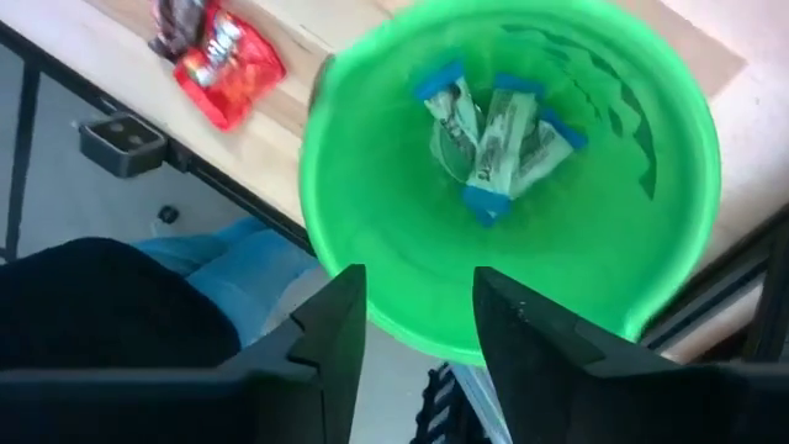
Report the distance the red-wrapped candy located at (226, 73) lies ahead of the fingertips along the gripper's heading. Report lengths in mm.
225 millimetres

The red-wrapped candy located at (226, 73) is on the left or the right of the end effector?
Left

How should the TCP move vertically in its camera image, up or down, to point straight at the red-wrapped candy located at (226, 73)?
Up

